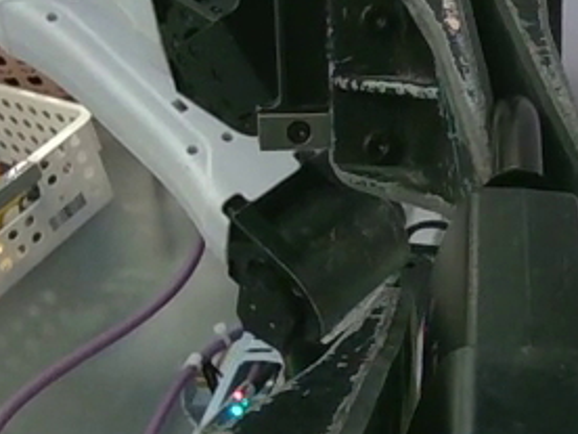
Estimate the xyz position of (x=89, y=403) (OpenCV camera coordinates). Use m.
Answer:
(-0.117, 0.115, 0.610)

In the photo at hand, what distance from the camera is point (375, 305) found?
0.13 m

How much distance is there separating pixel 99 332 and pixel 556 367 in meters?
0.58

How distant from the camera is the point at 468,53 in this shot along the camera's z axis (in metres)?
0.17

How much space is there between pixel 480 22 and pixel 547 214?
67mm

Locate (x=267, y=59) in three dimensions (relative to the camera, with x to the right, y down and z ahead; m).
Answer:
(-0.006, -0.056, 0.337)

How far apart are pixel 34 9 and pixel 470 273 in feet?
1.43

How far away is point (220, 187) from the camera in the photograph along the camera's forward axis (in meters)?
0.47

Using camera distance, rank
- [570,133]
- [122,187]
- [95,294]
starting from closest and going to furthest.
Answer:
1. [570,133]
2. [95,294]
3. [122,187]

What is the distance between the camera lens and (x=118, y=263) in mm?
713

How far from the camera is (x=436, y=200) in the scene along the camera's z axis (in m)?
0.19

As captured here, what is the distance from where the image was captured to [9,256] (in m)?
0.71

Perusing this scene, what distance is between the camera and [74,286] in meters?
0.71

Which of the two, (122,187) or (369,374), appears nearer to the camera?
(369,374)

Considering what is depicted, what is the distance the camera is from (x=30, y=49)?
528 mm

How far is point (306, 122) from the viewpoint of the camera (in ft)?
0.76

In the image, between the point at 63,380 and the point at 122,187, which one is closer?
the point at 63,380

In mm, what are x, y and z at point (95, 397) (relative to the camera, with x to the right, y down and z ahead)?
(-114, 112, 613)

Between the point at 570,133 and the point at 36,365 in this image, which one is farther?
the point at 36,365

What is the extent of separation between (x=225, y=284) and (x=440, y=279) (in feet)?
1.76

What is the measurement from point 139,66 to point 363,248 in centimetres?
14.5

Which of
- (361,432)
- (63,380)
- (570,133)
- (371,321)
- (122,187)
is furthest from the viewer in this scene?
(122,187)
